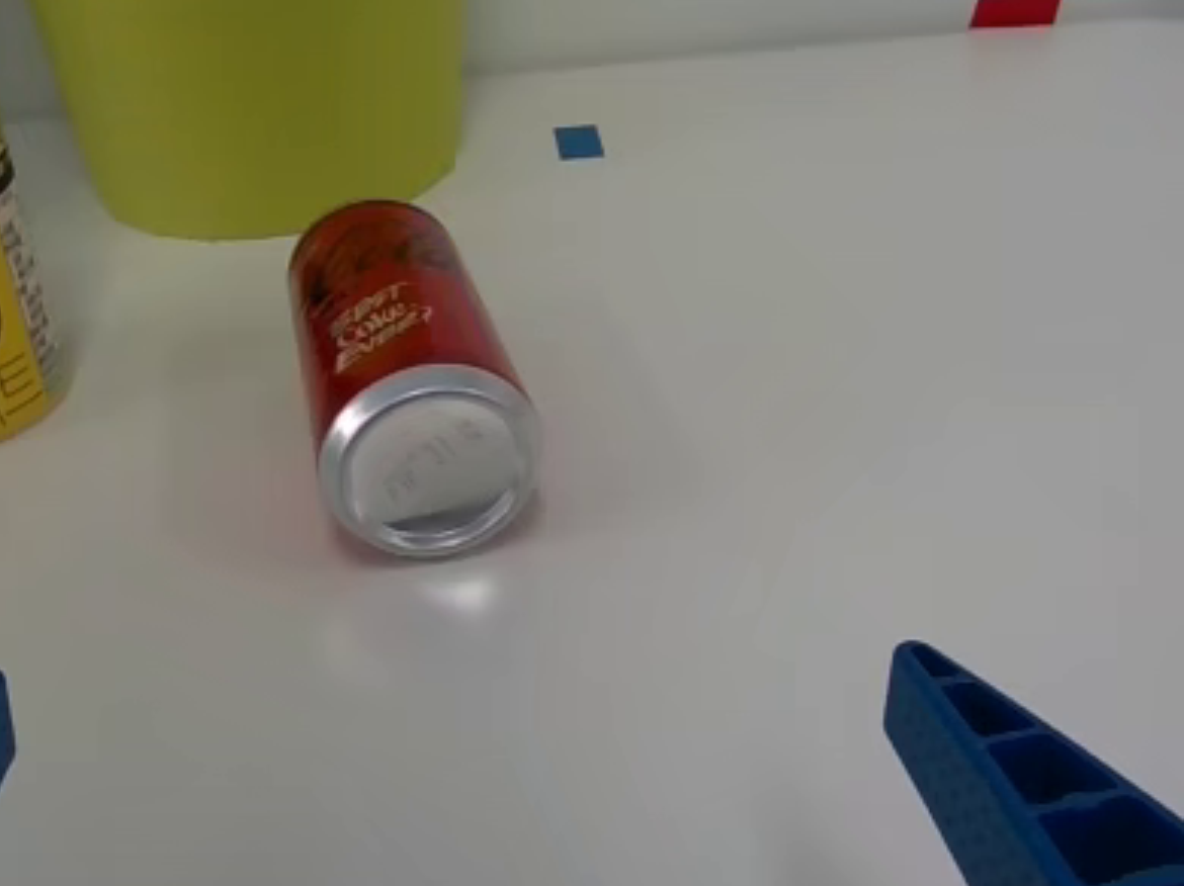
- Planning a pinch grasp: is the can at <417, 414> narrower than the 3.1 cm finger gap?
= no
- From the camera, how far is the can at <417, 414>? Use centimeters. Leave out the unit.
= 26.3
